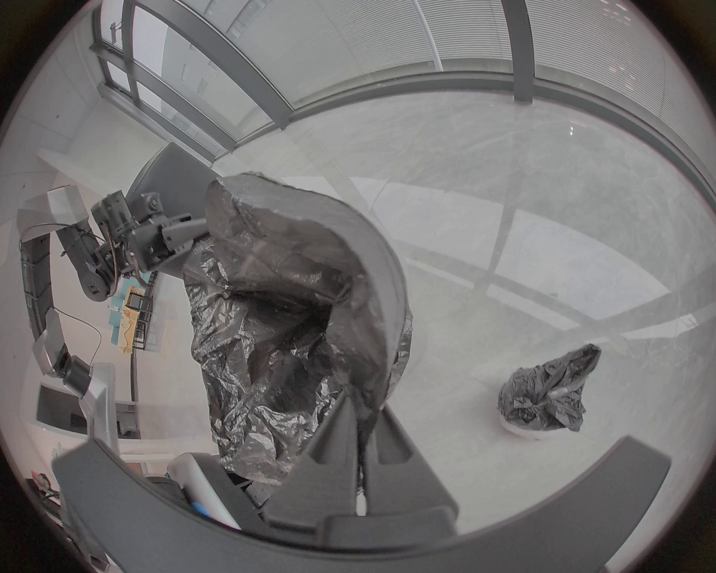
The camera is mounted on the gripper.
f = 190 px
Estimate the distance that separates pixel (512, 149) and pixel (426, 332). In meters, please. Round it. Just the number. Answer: 0.50
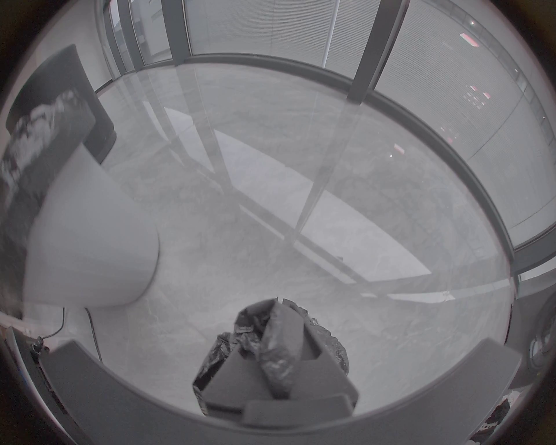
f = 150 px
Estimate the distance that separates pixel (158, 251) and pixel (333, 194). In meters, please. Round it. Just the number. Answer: 0.34
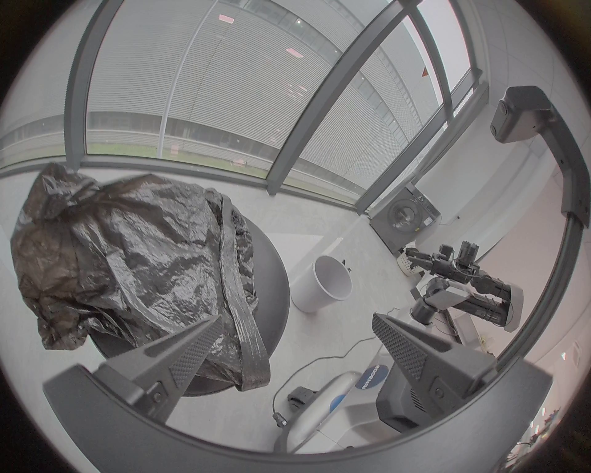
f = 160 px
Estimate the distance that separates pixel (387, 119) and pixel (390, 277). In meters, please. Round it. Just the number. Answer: 1.63
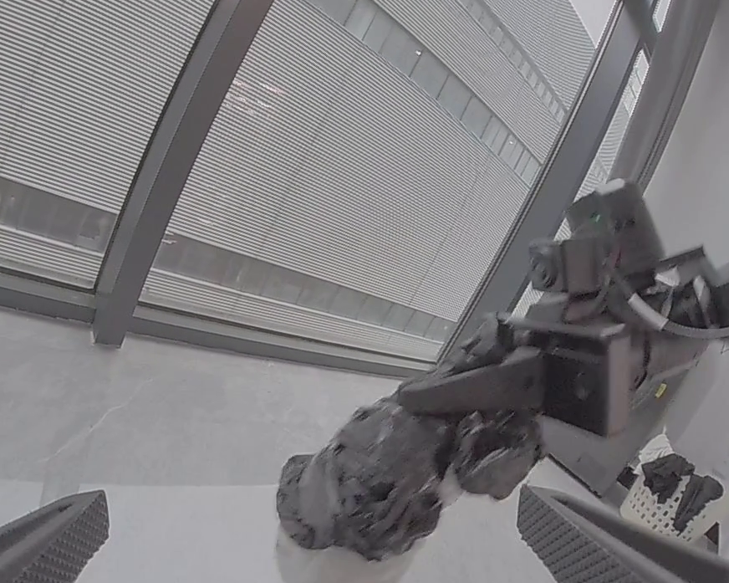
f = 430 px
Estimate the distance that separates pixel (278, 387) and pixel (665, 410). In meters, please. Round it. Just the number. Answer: 1.41
